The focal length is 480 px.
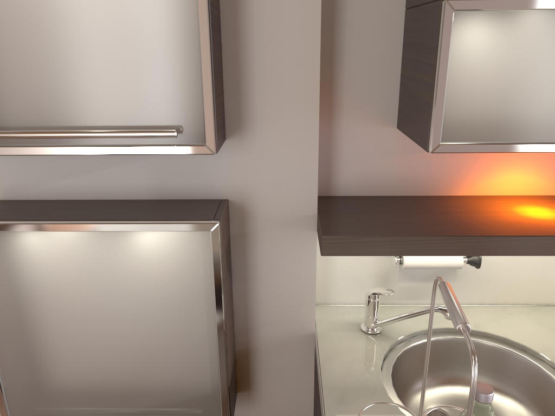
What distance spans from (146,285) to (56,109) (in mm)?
432

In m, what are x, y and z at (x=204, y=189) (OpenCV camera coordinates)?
(-0.18, -0.05, 1.21)

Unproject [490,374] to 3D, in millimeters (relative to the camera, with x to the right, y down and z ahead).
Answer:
(586, 458, 1321)

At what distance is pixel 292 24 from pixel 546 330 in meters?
1.07

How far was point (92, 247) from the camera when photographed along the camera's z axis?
109 cm

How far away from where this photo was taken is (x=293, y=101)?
1134mm

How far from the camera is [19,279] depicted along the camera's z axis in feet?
3.68

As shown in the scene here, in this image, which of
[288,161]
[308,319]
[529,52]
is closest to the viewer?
[529,52]

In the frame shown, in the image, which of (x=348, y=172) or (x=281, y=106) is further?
(x=348, y=172)

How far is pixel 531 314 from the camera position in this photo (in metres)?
1.42

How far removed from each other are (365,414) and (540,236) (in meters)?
0.55

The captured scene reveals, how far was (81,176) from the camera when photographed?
1205 millimetres

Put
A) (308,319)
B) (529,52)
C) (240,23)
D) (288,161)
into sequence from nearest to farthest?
(529,52) < (240,23) < (288,161) < (308,319)

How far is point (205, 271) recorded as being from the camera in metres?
1.11

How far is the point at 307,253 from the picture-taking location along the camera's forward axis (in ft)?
4.14

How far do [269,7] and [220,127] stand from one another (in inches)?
11.3

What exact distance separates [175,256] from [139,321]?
199mm

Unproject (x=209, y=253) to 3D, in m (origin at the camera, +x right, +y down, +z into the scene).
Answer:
(-0.15, 0.10, 1.09)

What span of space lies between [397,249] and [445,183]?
1.19 ft

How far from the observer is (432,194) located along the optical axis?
1359 millimetres

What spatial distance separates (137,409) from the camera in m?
1.24

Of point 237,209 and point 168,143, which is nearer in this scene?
point 168,143
